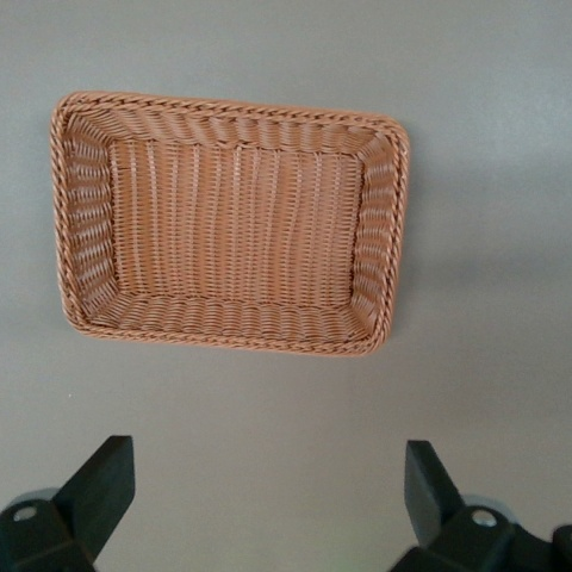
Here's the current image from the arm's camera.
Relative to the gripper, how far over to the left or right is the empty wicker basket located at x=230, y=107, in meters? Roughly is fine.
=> left: 0.06 meters
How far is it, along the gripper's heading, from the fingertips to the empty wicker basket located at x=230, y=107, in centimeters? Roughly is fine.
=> 29 centimeters
